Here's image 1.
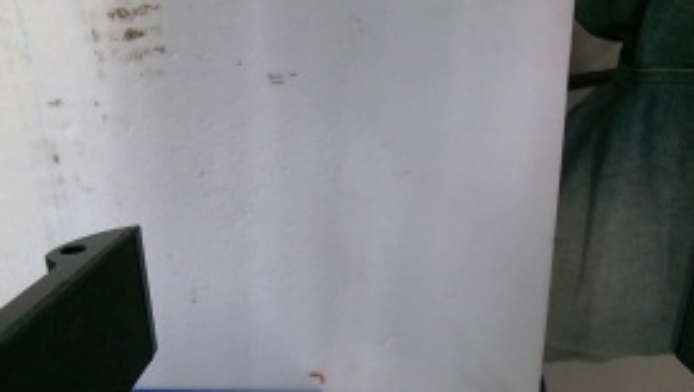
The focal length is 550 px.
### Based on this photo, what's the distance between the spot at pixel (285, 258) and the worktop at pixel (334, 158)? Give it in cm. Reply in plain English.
About 6.8 cm.

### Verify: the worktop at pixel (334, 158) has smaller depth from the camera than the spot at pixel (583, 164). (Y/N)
Y

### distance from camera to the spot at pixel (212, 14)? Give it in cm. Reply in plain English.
Approximately 30.8 cm.

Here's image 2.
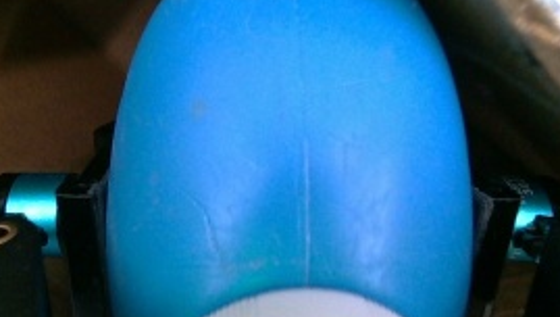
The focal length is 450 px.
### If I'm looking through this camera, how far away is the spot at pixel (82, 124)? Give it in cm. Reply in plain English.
15.1 cm, roughly.

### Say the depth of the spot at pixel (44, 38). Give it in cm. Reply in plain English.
Maybe 17.0 cm.

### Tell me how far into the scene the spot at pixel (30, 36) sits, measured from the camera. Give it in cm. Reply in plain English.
That's 16.2 cm.

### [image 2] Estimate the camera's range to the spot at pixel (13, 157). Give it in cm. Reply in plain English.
11.1 cm, roughly.

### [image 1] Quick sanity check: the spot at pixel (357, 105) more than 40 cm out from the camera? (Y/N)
N

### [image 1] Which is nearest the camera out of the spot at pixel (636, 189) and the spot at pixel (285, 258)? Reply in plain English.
That would be the spot at pixel (285, 258).

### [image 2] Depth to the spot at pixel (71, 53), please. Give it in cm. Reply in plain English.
Roughly 18.0 cm.

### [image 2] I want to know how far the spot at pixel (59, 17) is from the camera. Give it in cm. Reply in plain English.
It's about 19.4 cm away.

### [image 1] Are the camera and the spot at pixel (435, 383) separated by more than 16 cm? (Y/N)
Y

